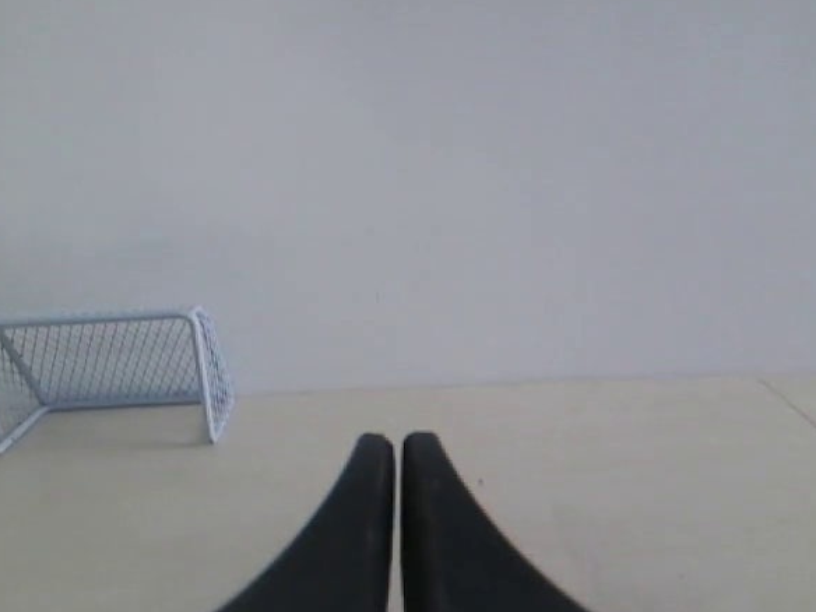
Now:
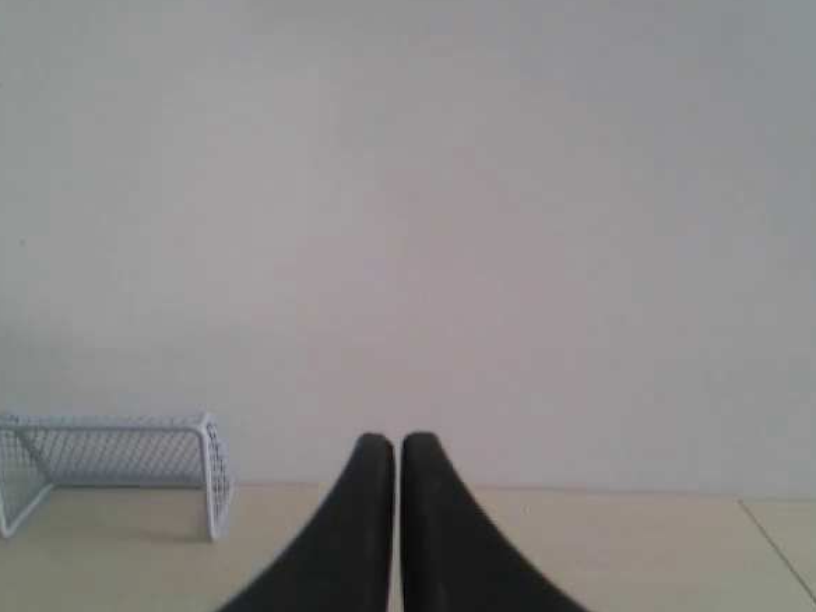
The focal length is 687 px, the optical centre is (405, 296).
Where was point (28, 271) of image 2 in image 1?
[5, 178]
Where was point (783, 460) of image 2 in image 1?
[799, 330]
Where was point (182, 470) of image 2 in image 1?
[179, 382]
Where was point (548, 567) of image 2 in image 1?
[562, 441]
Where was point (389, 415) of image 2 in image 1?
[388, 311]
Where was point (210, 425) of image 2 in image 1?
[201, 316]
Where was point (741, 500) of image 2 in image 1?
[759, 378]
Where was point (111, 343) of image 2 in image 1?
[95, 251]
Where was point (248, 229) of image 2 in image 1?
[227, 116]
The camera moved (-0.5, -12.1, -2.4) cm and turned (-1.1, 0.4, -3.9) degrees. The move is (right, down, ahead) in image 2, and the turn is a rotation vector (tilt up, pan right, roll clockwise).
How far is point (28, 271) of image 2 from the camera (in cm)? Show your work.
Same point in image 1: (5, 178)
Lens distortion: small
Corrected for the turn = (5, 178) rotated by (1.1, -0.4, 3.9) degrees = (6, 137)
Shift in y = 137 - 271 = -134 px
Pixels from centre = 137 - 296 = -159 px
Depth = (focal length * move down - pixels from centre * move ahead) / shift = (687 * (-12.1) - (-159) * (-2.4)) / (-134) = (-8312.7 - 381.6) / (-134) = -8694.3 / (-134) = 64.9 cm
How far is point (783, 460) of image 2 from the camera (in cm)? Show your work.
Same point in image 1: (799, 330)
Lens distortion: small
Corrected for the turn = (799, 330) rotated by (1.1, -0.4, 3.9) degrees = (789, 343)
Shift in y = 343 - 460 = -117 px
Pixels from centre = 343 - 296 = 47 px
Depth = (focal length * move down - pixels from centre * move ahead) / shift = (687 * (-12.1) - 47 * (-2.4)) / (-117) = (-8312.7 - (-112.8)) / (-117) = -8199.9 / (-117) = 70.1 cm
